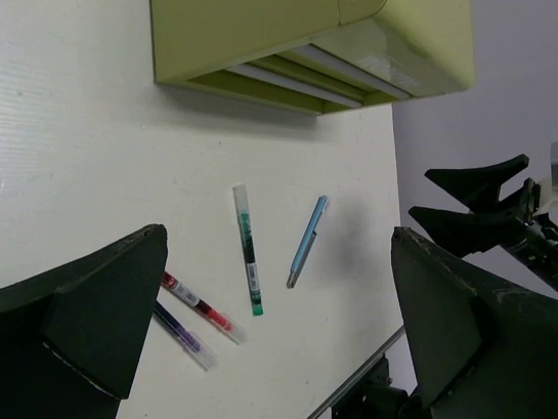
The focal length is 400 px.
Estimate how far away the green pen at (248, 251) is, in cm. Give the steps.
Physical size ≈ 14.0 cm
Opposite edges: (239, 184), (257, 314)
Apparent size = √((257 − 239)² + (314 − 184)²) = 131 px
Distance from the camera = focal length × physical size / apparent size = 400 × 14.0 / 131 = 42.7 cm
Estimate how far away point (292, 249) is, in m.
0.499
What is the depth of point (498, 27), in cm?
75.0
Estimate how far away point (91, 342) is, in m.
0.096
